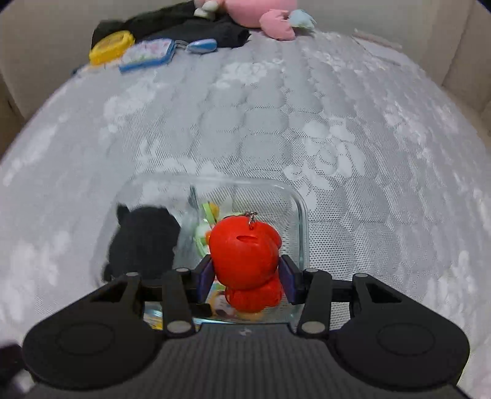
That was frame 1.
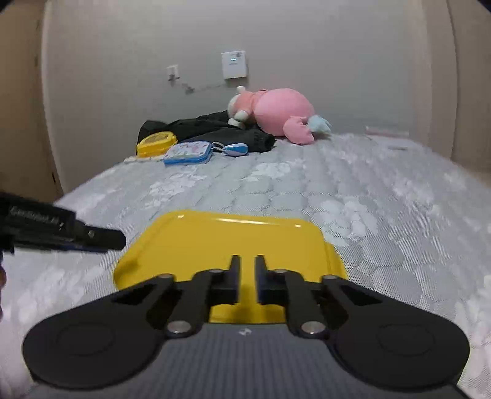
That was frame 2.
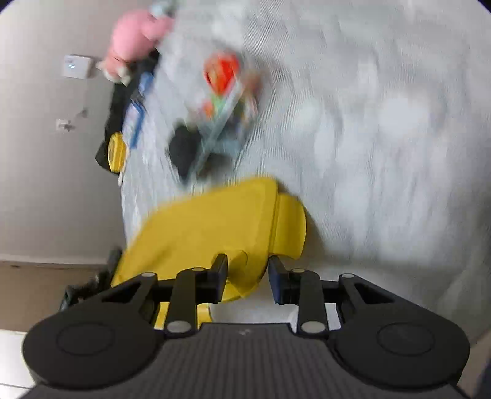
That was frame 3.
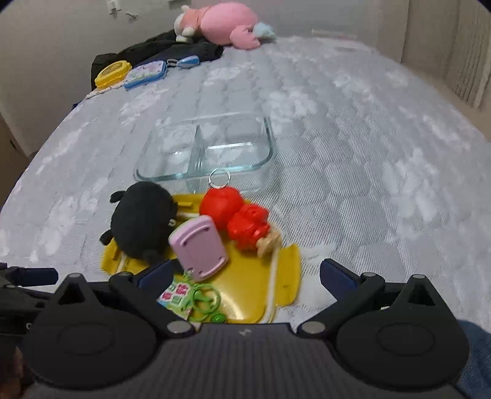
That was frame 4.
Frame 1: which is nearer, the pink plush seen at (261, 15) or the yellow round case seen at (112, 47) The yellow round case
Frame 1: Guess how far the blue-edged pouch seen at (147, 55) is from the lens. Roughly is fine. 46 centimetres
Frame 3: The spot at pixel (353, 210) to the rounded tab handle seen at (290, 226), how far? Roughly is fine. 5 centimetres
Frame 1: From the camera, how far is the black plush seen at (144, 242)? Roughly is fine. 18 centimetres
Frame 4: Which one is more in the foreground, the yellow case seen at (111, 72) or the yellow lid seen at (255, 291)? The yellow lid
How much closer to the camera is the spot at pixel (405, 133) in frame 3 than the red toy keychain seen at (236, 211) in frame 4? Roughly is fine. 11 centimetres
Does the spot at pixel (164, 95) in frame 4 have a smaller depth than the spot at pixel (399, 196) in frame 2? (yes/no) No
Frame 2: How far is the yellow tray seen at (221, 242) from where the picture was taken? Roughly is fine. 21 centimetres
